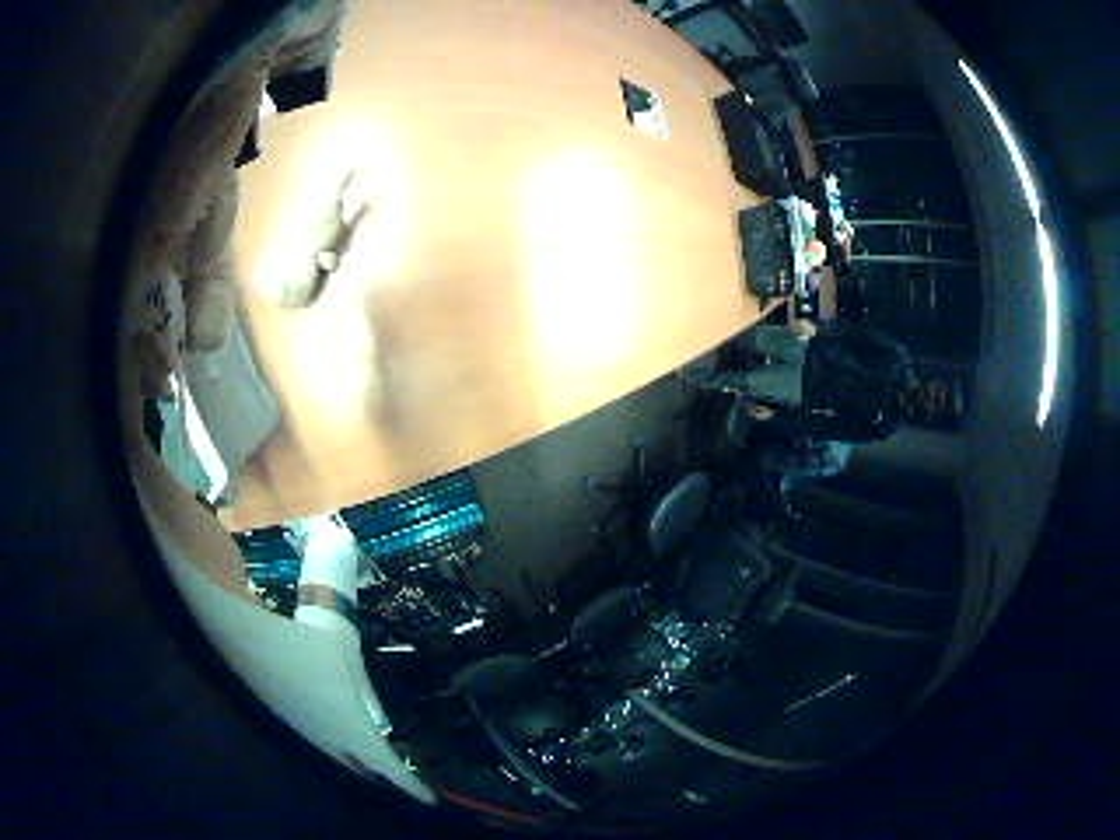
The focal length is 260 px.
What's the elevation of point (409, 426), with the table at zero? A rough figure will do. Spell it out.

zero centimetres

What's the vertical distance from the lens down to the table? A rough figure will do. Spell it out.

thirty-nine centimetres

